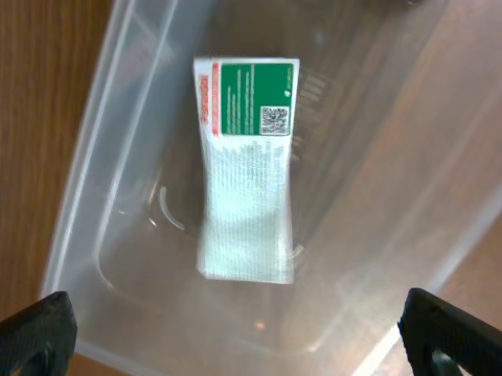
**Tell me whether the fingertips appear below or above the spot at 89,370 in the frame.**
Above

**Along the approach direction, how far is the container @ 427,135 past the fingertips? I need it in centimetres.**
12.1 cm

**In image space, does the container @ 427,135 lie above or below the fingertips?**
Above

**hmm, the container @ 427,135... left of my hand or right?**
Right

